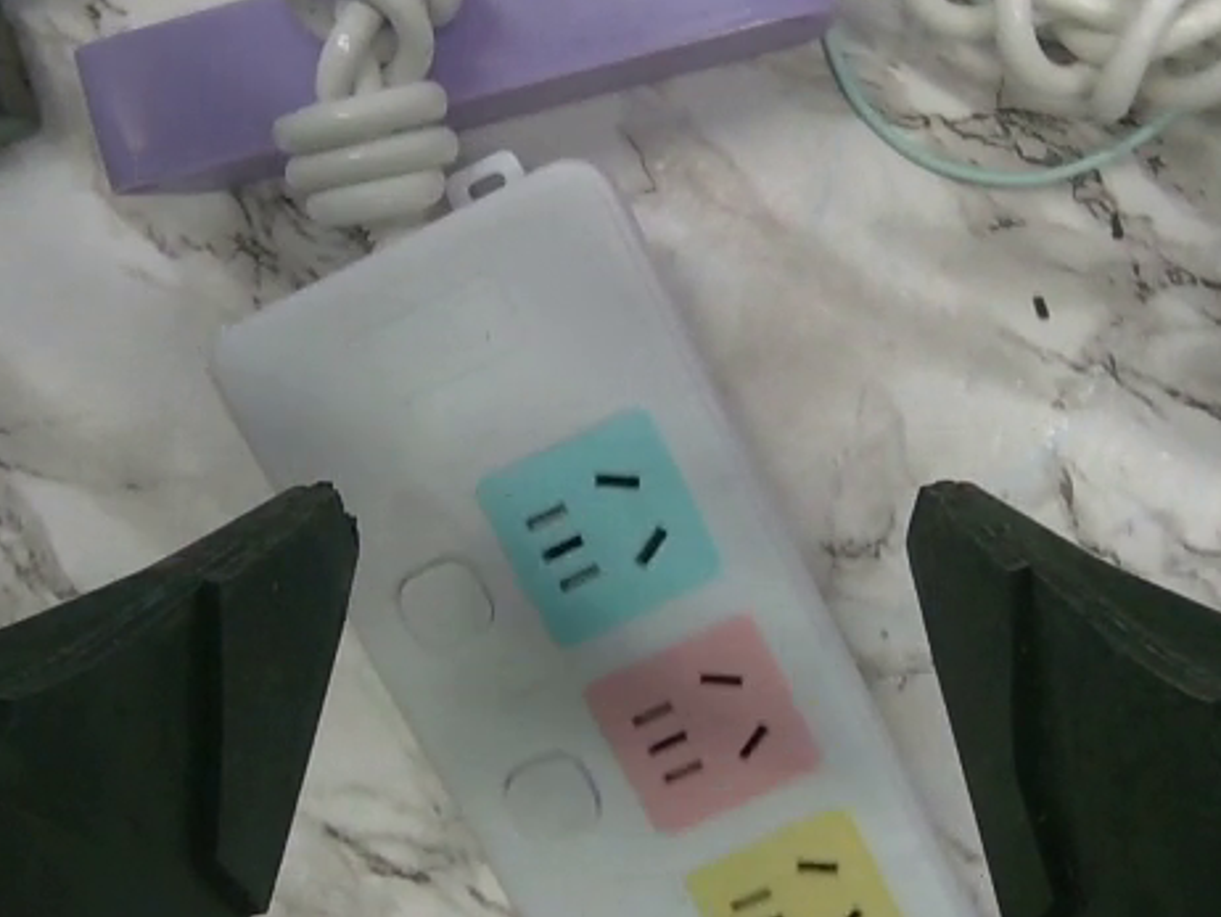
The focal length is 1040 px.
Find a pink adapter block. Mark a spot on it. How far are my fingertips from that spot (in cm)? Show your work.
Where the fingertips would meet: pixel (630, 510), depth ≈ 14.9 cm
Pink adapter block: pixel (704, 725), depth ≈ 19.0 cm
Ahead = object depth − fingertip depth = 19.0 − 14.9 = 4.1 cm
Right of the fingertips ≈ 1.2 cm
Down from the fingertips ≈ 4.5 cm
Distance = √(ahead² + right² + down²) = √(4.1² + 1.2² + 4.5²) = 6.2 cm
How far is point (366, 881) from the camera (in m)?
0.27
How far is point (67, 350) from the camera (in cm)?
27.2
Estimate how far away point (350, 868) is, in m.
0.27
